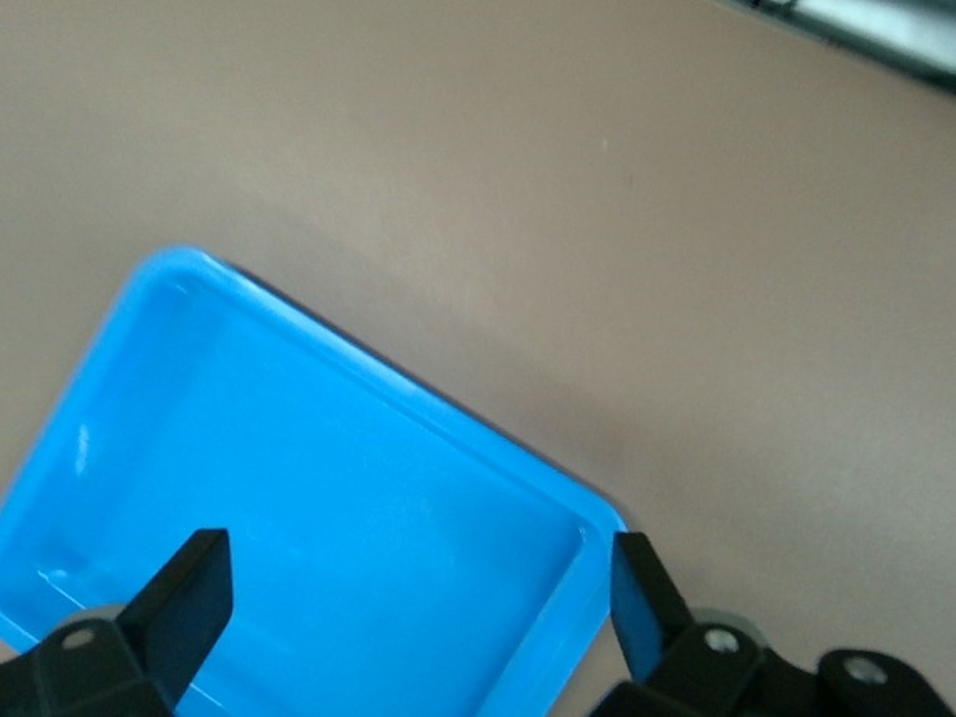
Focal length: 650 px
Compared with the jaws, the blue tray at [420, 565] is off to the left.
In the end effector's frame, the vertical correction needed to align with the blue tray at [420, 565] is 0.10 meters down.
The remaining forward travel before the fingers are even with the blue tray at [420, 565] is 0.22 meters.
